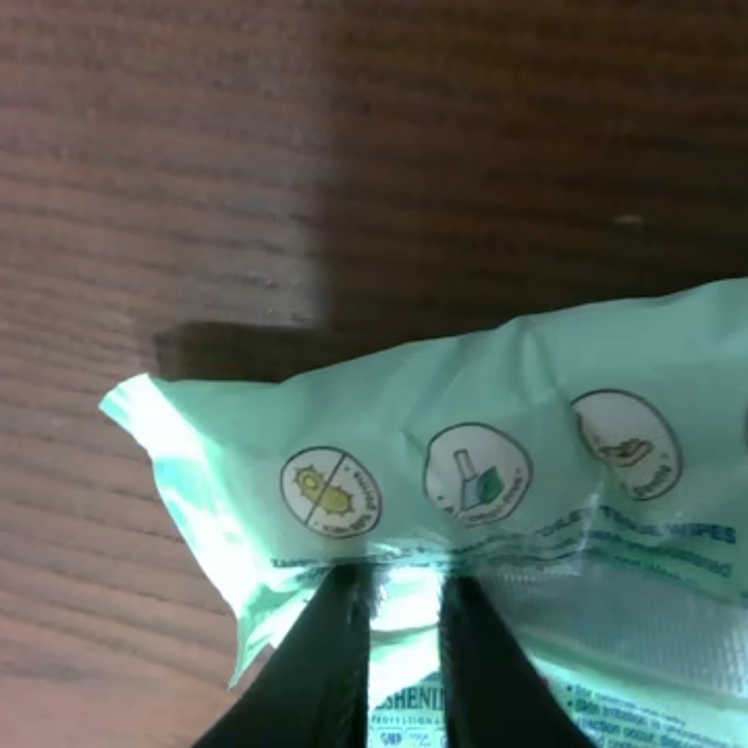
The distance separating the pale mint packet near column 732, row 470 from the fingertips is 0.05 m.
